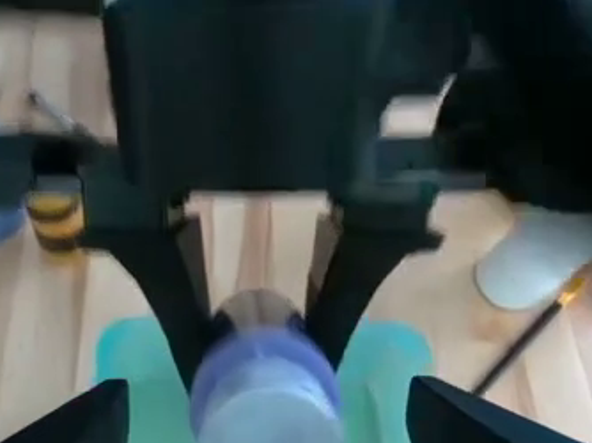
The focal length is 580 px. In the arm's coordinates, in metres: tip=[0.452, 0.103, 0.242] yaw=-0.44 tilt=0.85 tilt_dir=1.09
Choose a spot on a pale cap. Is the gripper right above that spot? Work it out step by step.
Pale cap: pixel (270, 435)
Where the gripper would land: (283, 407)
Offset right in the picture ≈ -0.002 m
Offset up in the picture ≈ -0.007 m
Picture right, in the arm's axes = (cos(yaw), sin(yaw)) = (cos(-0.44), sin(-0.44)) = (0.905, -0.426)
Picture up, in the arm's axes = (-sin(yaw), cos(yaw)) = (0.426, 0.905)
Move = offset right × picture right + offset up × picture up = -0.002 × (0.905, -0.426) + (-0.007) × (0.426, 0.905) = (-0.005, -0.005) m
New position = tip + move = (0.452, 0.103) + (-0.005, -0.005) = (0.447, 0.098) m
Distance to move = √((-0.005)² + (-0.005)²) = 0.007 m
Lined up (within 0.02 m)? 0.007 < 0.02, so yes
